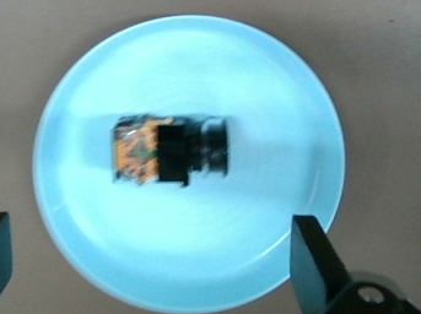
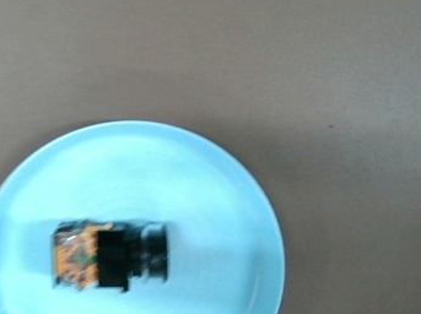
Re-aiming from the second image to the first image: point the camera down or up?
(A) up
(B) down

B

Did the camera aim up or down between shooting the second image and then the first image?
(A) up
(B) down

B

